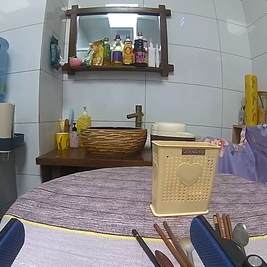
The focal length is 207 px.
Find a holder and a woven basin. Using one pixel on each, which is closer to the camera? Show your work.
Holder: at (183, 179), depth ≈ 39.9 cm
Woven basin: at (113, 140), depth ≈ 102.0 cm
Compare the depths: 39.9 < 102.0
Closer to the camera: holder
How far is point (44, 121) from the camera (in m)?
1.140
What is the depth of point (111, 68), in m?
1.287
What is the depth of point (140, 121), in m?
1.342
